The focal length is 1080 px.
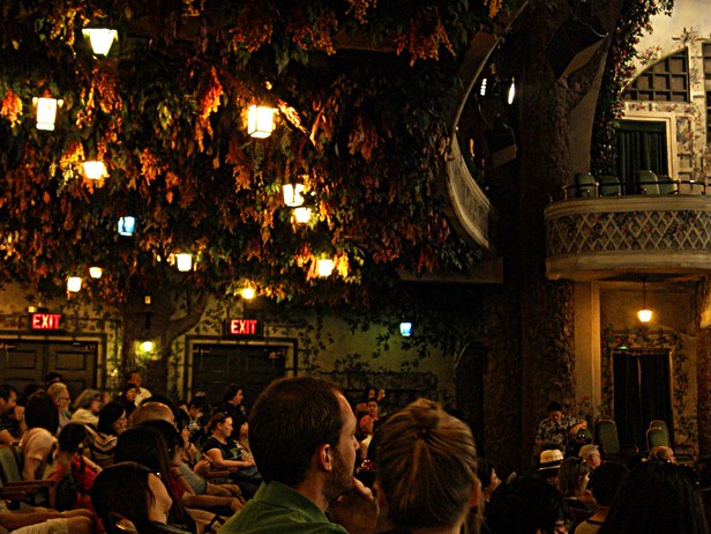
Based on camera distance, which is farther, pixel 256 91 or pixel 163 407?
pixel 256 91

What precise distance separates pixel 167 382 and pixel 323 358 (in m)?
2.93

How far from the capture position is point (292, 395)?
108 inches

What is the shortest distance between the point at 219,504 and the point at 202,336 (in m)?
13.5

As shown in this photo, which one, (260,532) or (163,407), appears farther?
(163,407)

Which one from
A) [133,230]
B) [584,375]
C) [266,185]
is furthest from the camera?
[584,375]

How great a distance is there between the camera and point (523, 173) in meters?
17.8

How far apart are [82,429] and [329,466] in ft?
14.6

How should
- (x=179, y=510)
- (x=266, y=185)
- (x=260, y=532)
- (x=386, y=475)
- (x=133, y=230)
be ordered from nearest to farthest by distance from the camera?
(x=386, y=475) → (x=260, y=532) → (x=179, y=510) → (x=266, y=185) → (x=133, y=230)

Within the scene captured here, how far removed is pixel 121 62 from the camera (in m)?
9.46

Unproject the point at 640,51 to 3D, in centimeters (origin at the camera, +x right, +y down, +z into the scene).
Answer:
(572, -433, 2146)

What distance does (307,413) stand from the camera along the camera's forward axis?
8.88 feet

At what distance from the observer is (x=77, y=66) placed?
8.83 meters

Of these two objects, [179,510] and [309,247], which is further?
[309,247]

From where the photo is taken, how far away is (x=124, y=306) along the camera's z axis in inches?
782

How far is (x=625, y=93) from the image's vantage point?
2117 centimetres

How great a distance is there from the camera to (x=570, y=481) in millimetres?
7348

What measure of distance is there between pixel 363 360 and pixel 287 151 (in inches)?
414

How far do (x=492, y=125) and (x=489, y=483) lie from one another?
11.5 metres

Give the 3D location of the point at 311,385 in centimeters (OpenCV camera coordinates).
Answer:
(-11, 30, 276)

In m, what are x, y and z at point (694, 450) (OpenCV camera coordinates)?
(6.31, 3.41, 19.90)

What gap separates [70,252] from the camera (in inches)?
670

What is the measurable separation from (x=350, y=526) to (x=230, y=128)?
778 cm
